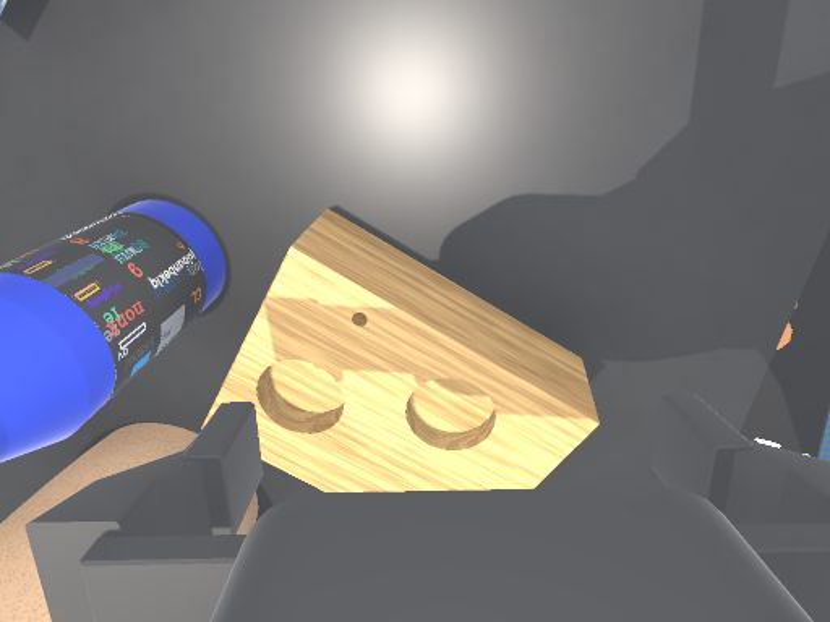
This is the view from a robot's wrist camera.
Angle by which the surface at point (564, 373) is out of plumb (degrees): 0°
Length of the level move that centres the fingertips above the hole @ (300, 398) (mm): 54 mm
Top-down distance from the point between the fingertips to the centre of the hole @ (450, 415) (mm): 20 mm
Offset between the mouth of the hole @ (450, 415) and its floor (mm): 9 mm
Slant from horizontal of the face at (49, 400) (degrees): 68°
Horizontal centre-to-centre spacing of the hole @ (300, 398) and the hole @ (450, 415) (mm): 48 mm
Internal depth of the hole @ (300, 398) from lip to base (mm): 12 mm
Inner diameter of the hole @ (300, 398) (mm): 29 mm
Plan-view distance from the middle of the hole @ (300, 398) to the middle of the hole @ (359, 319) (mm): 36 mm
